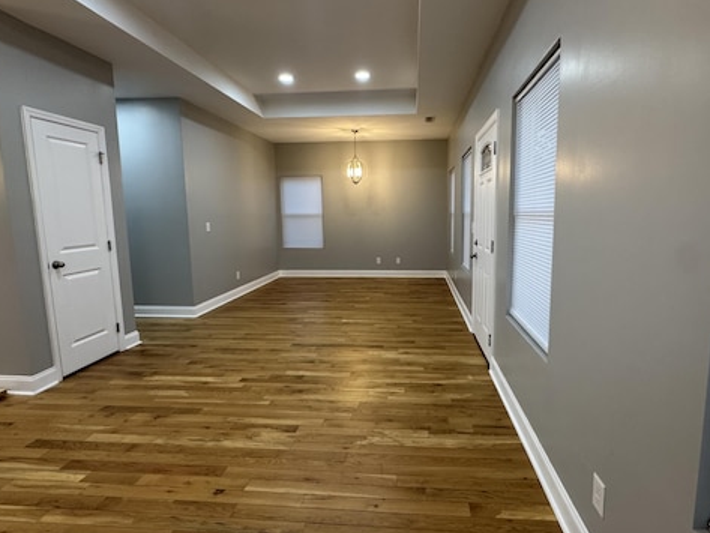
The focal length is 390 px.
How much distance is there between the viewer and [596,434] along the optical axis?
135cm

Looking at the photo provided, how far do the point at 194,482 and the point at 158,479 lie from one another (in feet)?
0.66

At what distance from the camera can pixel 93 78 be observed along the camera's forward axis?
373 centimetres

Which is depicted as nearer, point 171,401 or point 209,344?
point 171,401

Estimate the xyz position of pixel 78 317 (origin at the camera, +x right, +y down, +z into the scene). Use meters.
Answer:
(-2.40, 0.44, 3.63)

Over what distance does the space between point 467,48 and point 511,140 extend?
128 cm

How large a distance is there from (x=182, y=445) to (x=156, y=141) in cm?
397

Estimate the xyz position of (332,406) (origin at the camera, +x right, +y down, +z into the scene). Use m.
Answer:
(-0.14, 0.99, 2.80)

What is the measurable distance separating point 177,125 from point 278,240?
364 cm

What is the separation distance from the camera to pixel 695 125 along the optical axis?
33.1 inches

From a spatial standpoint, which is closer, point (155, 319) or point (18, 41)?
point (18, 41)

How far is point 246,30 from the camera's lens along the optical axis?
145 inches

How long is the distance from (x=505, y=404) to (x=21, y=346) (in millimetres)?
3623

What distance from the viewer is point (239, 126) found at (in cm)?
659

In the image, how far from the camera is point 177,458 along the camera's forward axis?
2.31 meters

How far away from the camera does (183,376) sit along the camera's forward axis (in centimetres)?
348

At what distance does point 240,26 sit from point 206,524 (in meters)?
3.81

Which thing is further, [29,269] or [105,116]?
[105,116]

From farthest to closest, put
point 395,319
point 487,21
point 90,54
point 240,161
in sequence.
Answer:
point 240,161
point 395,319
point 90,54
point 487,21

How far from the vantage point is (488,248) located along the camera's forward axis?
3362 millimetres

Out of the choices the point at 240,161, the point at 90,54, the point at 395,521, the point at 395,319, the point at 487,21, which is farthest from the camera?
the point at 240,161

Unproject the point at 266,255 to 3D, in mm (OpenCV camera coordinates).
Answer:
(-1696, -213, 7821)

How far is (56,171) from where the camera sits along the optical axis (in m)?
3.39
